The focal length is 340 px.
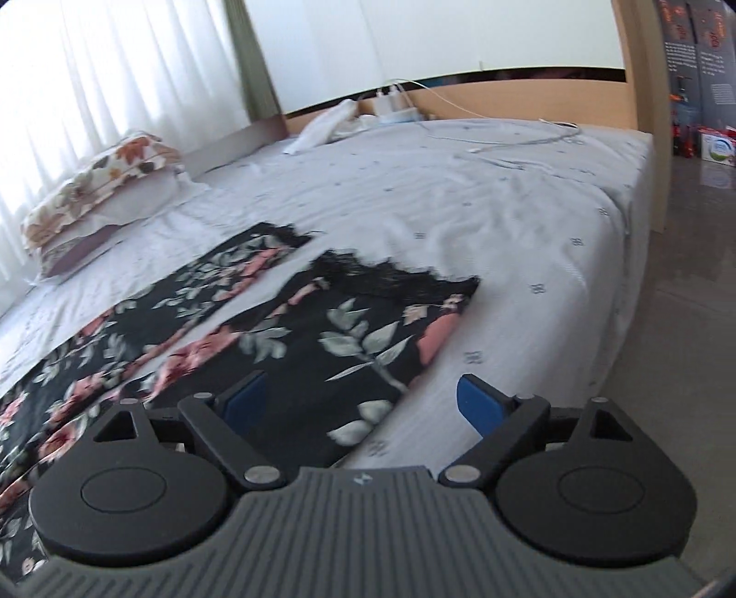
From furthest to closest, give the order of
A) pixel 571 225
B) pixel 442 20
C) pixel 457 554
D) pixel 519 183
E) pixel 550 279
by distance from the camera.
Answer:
pixel 442 20
pixel 519 183
pixel 571 225
pixel 550 279
pixel 457 554

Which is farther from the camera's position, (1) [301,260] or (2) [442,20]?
(2) [442,20]

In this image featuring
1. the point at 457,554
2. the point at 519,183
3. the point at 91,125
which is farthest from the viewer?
the point at 91,125

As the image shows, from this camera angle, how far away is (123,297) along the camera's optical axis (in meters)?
0.510

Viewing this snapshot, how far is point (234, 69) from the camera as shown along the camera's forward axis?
144.1cm

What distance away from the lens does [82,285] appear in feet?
2.341

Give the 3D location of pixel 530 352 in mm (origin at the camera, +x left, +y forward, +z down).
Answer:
(-103, 195, 37)

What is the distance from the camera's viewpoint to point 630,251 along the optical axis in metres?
0.346

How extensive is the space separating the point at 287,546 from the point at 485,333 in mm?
202

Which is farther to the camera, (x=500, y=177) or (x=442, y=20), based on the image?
(x=442, y=20)

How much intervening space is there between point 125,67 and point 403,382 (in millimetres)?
1871

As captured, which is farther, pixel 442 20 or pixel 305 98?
pixel 305 98

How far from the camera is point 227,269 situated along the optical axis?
1.473ft

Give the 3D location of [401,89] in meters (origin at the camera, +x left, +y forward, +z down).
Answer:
(-0.115, 0.931, -0.632)

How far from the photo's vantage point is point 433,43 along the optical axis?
76.6cm

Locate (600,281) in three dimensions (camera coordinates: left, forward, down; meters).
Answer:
(-0.208, 0.251, -0.011)

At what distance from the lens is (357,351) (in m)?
0.247

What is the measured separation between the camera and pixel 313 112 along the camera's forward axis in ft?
4.470

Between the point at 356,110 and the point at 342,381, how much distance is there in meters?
1.136

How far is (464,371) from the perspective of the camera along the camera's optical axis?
0.199 metres

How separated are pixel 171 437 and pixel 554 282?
0.258 m

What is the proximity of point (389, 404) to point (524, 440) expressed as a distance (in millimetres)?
128

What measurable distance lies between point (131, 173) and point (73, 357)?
2.891ft
